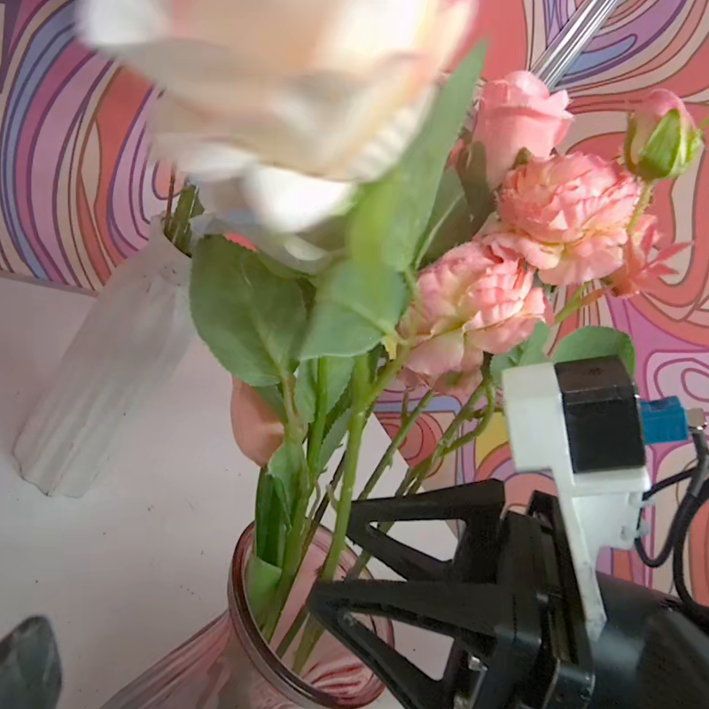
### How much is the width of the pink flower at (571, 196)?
Approx. 5.6 centimetres.

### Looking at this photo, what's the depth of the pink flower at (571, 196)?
Approx. 24.9 centimetres.

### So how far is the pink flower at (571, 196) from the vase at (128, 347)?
Approx. 33.6 centimetres.

